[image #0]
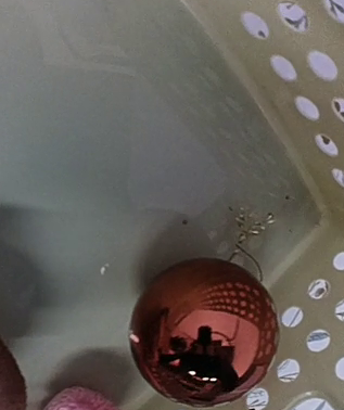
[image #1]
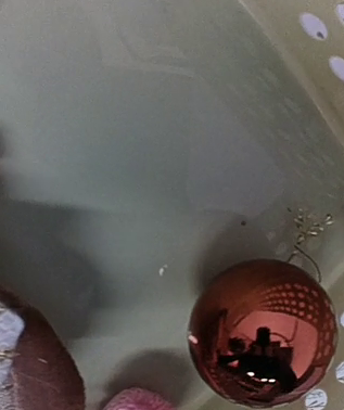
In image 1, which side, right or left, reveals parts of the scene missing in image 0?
left
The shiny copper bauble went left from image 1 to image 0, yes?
yes
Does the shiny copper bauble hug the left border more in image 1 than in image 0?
no
